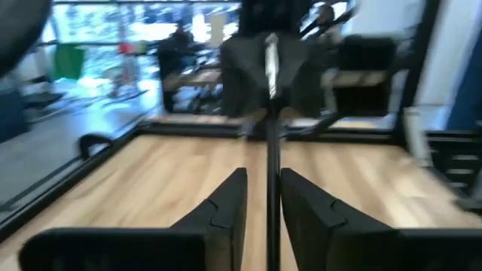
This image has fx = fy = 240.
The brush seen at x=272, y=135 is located 1 in from the end effector's fingertips.
